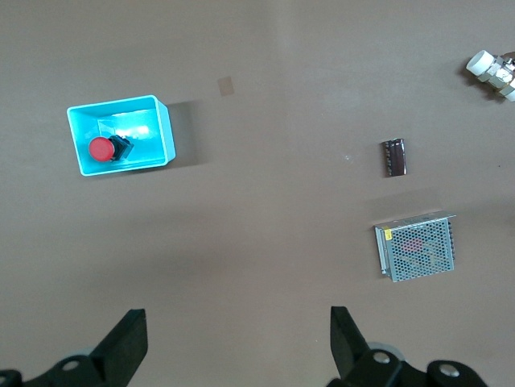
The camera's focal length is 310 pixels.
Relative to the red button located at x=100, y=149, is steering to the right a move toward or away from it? away from
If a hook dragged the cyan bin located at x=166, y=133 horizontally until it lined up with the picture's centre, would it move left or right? right
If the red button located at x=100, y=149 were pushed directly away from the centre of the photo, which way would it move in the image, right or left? left
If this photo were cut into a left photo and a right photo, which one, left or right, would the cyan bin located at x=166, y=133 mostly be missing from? right
